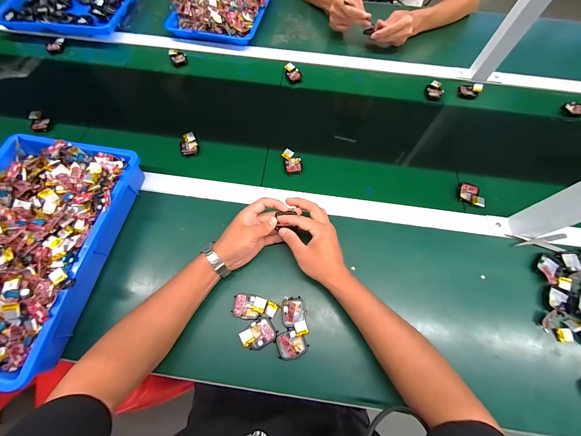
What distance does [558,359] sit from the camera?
37.4 cm

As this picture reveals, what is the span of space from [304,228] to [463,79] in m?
0.60

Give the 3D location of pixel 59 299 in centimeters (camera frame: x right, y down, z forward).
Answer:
(-32.0, 11.3, 33.9)

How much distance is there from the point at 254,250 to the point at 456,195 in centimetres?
41.5

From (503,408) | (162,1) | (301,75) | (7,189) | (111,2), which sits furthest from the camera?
(162,1)

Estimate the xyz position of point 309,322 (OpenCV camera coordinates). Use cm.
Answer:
(3.1, 16.9, 39.6)

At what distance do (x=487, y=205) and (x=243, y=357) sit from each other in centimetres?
52.6

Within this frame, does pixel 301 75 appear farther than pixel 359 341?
Yes

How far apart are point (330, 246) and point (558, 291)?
39.9 centimetres

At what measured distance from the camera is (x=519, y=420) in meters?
0.34

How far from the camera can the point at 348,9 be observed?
61.1cm

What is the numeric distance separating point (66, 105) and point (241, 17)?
86.5 centimetres

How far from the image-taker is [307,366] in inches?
14.58

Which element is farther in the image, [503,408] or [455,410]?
[503,408]

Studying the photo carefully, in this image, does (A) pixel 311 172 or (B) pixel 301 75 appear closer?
(A) pixel 311 172

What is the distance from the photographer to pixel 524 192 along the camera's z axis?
1.569ft

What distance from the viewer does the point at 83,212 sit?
396mm

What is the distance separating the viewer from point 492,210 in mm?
482

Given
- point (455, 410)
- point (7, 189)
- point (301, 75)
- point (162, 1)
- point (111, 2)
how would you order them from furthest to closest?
point (162, 1) → point (111, 2) → point (301, 75) → point (7, 189) → point (455, 410)

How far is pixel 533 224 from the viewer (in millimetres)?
426

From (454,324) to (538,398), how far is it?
0.14 metres

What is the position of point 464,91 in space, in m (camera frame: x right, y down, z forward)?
(0.432, -0.314, 0.609)

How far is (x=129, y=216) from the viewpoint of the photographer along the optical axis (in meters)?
0.46
